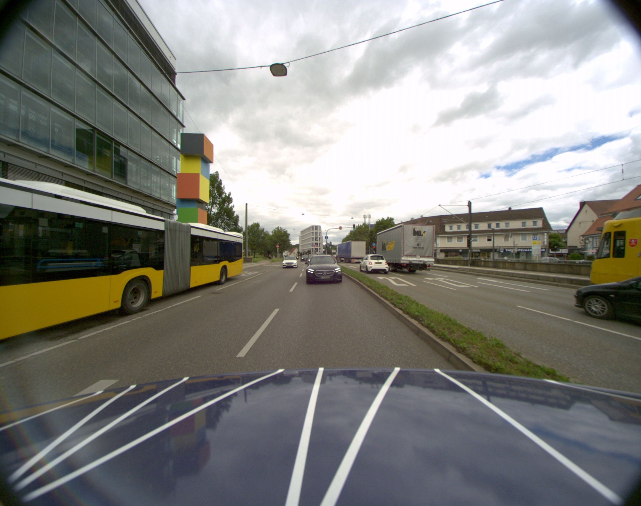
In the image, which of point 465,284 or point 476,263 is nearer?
point 465,284

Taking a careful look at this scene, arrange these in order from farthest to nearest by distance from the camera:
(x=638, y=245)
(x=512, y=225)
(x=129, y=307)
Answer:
(x=512, y=225), (x=638, y=245), (x=129, y=307)

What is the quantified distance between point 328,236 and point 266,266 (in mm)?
12539

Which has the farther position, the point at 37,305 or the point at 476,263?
the point at 476,263

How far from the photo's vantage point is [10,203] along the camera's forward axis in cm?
360

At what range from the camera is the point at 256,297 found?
9.12 metres

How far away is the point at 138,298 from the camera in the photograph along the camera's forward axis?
644 cm

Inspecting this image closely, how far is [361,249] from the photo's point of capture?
37.6 metres

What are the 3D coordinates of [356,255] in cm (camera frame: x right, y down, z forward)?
(585, 6, 3750)

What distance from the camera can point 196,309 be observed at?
7.27 meters

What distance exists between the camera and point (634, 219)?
9.43 m

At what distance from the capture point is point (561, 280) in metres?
14.4

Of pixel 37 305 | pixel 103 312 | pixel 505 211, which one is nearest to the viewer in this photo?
pixel 37 305

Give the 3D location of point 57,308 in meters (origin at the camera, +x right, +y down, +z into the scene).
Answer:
(-5.05, 1.01, 4.31)

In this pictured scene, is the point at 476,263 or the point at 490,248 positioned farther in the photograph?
the point at 490,248

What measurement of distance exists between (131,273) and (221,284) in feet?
19.7

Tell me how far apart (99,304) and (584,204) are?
76606 mm

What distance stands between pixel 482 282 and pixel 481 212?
5344 centimetres

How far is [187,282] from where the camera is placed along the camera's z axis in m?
8.73

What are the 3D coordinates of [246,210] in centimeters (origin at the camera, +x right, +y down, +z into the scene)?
(-1370, -813, 4109)

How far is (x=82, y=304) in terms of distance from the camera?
4.76 meters

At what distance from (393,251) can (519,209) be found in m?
53.7

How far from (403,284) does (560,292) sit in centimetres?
674
